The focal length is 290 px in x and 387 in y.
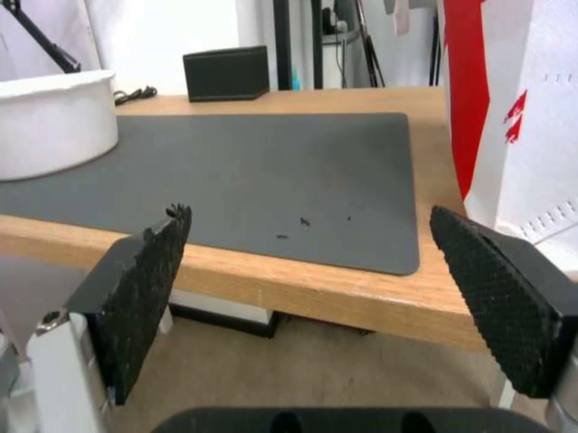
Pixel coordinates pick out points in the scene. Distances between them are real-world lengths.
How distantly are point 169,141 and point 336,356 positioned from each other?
887 mm

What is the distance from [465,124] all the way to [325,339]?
3.510ft

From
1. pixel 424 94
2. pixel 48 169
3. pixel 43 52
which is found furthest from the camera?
pixel 43 52

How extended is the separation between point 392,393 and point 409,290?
93.3 centimetres

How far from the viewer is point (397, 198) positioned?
0.319 meters

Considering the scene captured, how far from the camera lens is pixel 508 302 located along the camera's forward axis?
85 mm

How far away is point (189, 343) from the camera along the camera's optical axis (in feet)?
4.137

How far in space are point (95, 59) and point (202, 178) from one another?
88.6 centimetres

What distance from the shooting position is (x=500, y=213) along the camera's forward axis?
0.210 m

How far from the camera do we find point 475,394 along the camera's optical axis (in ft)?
3.237

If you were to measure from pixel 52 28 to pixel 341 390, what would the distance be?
1.371m

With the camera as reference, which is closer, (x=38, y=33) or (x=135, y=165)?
(x=135, y=165)

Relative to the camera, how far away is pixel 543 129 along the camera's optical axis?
0.185m

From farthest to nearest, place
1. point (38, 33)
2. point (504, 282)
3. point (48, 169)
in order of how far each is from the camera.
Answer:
point (38, 33), point (48, 169), point (504, 282)

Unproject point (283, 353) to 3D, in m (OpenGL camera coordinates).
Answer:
(-0.028, -0.412, -1.178)

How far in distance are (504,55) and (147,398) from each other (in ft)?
4.154

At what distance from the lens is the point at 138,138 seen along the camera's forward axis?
1.904 ft

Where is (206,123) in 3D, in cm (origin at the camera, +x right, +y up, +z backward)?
(-17.7, 14.8, -61.9)

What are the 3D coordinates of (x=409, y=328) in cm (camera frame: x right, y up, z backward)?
(9.1, -6.3, -22.3)

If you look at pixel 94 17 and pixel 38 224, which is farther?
pixel 94 17

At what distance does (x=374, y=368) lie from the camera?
109.3 cm

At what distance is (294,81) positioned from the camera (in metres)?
1.089

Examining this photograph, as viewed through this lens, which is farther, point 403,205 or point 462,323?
point 403,205
